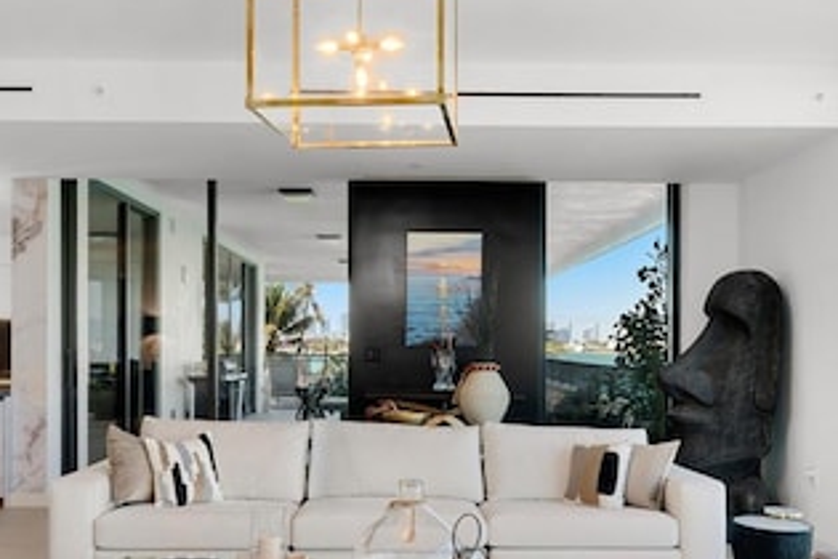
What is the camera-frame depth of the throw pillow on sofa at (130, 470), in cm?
431.2
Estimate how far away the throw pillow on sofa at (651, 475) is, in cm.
436.3
